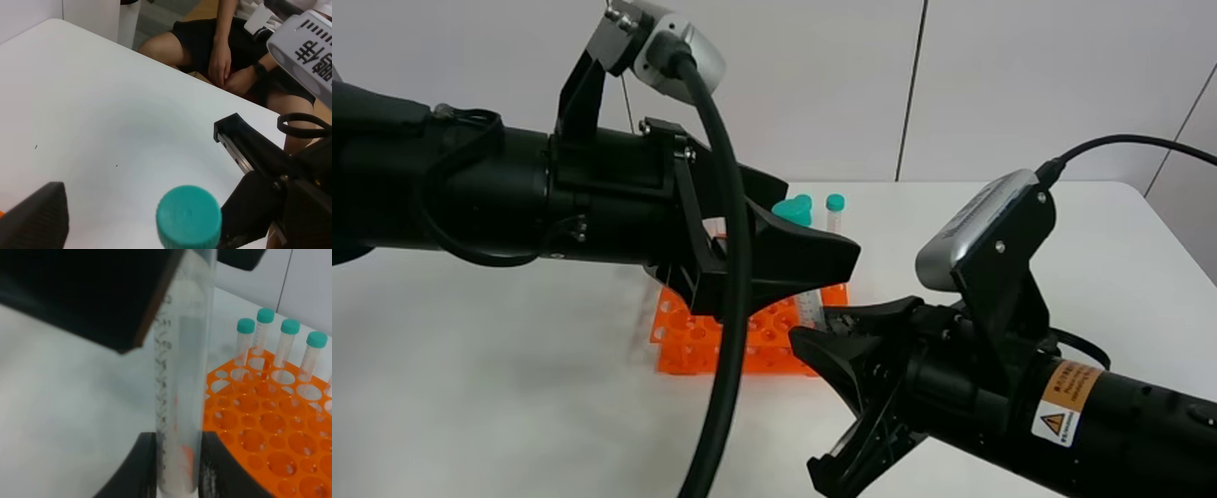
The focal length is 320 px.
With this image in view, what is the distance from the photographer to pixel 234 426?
0.355 meters

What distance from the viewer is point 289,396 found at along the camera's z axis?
395mm

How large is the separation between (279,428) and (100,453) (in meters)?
0.214

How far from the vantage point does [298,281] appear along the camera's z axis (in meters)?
0.589

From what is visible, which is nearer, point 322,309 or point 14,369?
point 14,369

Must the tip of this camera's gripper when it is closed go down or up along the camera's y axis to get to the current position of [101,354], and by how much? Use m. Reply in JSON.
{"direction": "up", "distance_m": 0.062}

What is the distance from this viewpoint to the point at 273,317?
1.336 ft

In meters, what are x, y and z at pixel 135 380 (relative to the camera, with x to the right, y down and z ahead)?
(-0.049, 0.011, 0.487)

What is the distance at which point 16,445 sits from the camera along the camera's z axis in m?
0.395

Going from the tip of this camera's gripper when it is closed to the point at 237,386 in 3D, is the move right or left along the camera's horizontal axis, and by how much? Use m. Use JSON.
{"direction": "right", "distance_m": 0.087}

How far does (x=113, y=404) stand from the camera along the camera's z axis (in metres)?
0.450

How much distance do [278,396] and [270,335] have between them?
21.0cm

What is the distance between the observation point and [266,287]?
2.113 feet

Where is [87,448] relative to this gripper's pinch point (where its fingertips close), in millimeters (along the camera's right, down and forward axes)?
(-101, 62, 275)

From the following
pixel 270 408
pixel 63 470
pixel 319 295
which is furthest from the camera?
pixel 319 295

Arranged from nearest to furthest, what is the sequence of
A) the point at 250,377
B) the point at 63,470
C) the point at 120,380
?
the point at 63,470 → the point at 250,377 → the point at 120,380

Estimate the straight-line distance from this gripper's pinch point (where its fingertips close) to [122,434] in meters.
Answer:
0.301

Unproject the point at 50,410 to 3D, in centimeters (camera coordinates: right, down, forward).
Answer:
(-16.1, 5.0, 44.0)

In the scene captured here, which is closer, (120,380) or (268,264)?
(120,380)

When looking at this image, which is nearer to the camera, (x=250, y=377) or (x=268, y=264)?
(x=250, y=377)

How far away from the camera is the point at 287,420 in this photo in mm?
364

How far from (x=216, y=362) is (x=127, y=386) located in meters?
0.152

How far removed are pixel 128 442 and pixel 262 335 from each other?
0.226 meters

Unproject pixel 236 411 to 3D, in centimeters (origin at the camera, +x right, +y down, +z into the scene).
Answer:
(8.1, 4.4, 37.0)

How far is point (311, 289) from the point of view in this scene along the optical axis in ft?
1.898

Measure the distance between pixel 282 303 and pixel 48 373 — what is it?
0.460m

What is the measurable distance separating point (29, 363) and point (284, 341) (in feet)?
1.275
